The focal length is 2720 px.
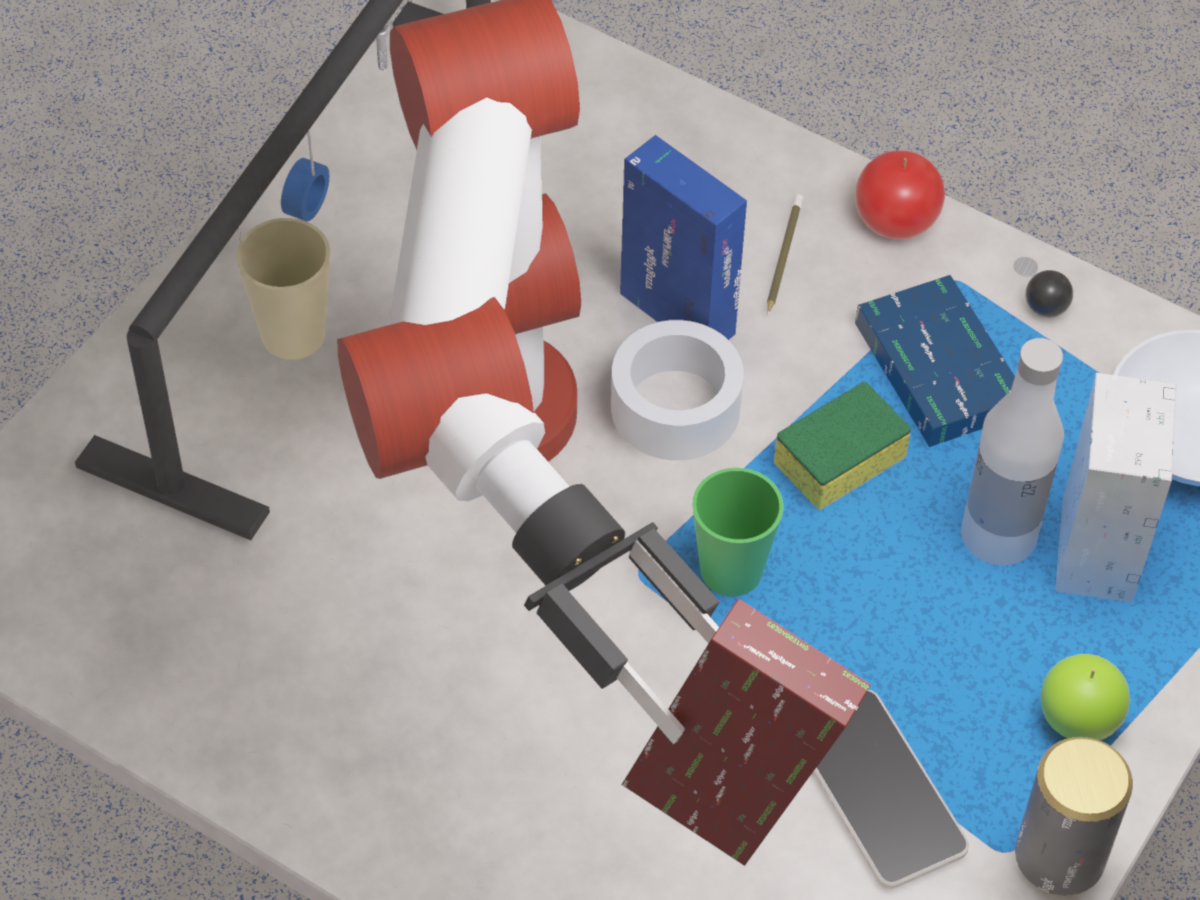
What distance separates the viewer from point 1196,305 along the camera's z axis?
315.0 centimetres

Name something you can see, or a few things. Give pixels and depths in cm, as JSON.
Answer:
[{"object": "box", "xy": [680, 239], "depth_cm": 215.3}, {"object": "bolt", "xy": [382, 49], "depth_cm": 220.9}]

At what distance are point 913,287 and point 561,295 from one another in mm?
365

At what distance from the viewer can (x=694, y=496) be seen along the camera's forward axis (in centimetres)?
205.0

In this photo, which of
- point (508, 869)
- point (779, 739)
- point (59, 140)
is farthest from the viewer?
point (59, 140)

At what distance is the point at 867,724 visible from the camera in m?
2.032

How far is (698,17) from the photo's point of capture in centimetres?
340.9

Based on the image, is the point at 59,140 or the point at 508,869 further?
the point at 59,140

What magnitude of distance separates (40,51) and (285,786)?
1.612 metres

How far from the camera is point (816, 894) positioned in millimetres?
1959

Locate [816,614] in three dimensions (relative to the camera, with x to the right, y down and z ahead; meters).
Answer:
(0.167, 0.127, 2.097)

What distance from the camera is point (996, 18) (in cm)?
341.5

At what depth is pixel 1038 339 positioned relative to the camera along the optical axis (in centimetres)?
196.3

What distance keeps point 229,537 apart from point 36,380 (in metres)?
1.006

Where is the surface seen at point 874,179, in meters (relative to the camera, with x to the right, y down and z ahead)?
(0.230, -0.226, 2.274)

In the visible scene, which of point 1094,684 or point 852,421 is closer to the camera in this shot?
point 1094,684

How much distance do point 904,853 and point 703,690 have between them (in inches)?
13.89

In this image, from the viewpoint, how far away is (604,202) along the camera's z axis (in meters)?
2.338
